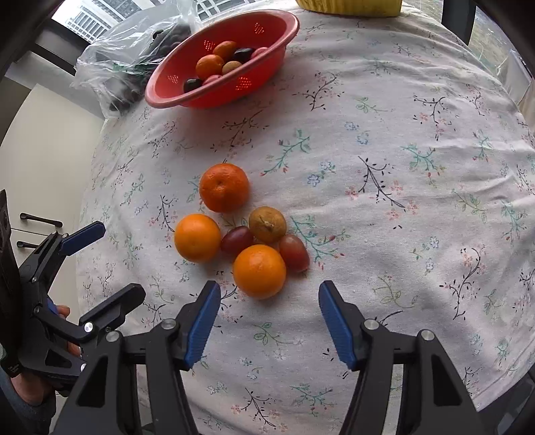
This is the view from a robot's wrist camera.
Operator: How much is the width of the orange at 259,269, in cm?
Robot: 3.5 centimetres
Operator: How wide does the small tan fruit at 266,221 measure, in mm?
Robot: 23 millimetres
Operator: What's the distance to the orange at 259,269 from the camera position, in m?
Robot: 0.123 metres
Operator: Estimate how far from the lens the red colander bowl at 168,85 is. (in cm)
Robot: 19.4 centimetres
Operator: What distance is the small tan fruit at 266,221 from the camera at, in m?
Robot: 0.134 metres
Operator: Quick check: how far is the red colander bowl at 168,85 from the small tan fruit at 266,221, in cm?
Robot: 23.4 centimetres
